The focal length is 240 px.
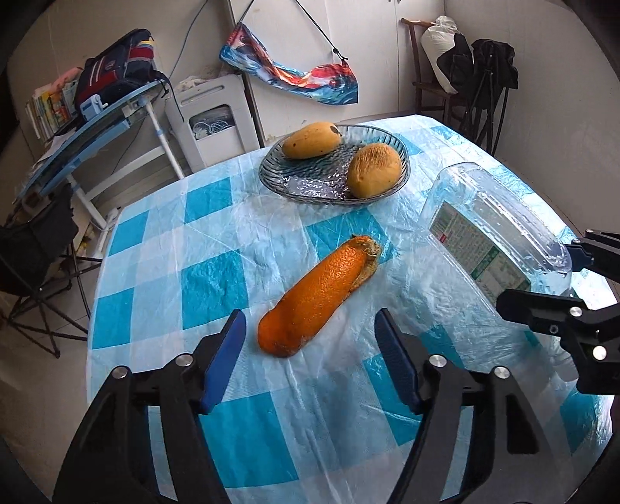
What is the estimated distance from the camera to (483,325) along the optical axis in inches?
4.65

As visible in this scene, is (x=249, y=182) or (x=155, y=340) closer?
(x=155, y=340)

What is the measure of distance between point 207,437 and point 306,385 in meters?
0.07

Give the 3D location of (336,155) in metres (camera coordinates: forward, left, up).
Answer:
(0.248, -0.031, 0.107)

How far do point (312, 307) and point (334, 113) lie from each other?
3.936ft

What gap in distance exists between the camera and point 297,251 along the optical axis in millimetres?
177

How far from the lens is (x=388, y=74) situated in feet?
3.16

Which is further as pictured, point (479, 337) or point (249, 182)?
point (249, 182)

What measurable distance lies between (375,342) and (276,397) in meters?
0.06

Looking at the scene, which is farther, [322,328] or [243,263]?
[243,263]

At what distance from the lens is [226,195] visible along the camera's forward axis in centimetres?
23.3

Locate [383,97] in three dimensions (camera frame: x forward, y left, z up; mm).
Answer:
(1068, -414, 848)

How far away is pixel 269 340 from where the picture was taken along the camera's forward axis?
126 mm

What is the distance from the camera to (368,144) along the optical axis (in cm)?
19.9

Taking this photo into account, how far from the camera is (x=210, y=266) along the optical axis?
0.18m

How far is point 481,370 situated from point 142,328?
0.24 m

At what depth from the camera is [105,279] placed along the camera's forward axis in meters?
0.18

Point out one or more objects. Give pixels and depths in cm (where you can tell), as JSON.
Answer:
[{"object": "folding chair", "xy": [35, 248]}, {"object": "blue-and-white checked tablecloth", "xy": [209, 279], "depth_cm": 17.1}, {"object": "white appliance", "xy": [213, 120], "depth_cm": 89.7}, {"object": "blue desk", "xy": [89, 128]}, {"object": "glass dish", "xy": [310, 180]}, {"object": "bottle", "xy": [492, 229]}]
